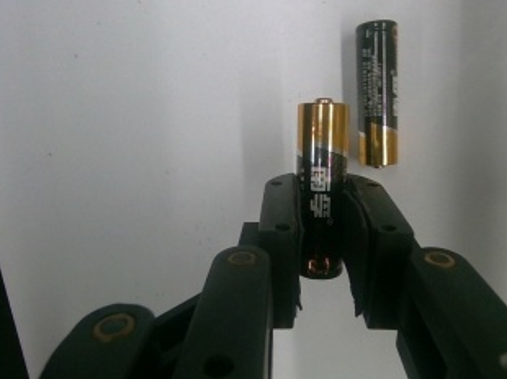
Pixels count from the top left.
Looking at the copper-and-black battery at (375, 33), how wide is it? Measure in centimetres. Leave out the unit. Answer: 1.3
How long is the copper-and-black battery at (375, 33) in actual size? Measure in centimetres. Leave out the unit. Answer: 4.9
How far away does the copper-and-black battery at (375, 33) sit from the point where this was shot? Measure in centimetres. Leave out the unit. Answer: 11.8
